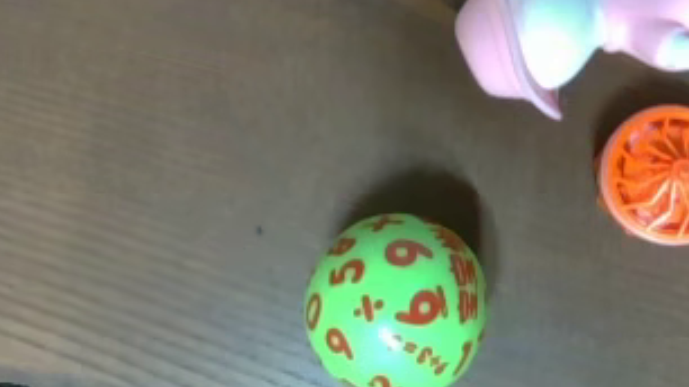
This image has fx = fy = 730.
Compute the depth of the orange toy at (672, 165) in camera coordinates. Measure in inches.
10.6 inches
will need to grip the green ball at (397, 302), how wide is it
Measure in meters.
0.060 meters
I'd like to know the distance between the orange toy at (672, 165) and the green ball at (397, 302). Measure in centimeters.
11.6 centimeters
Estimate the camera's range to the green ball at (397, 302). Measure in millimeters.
235 millimeters
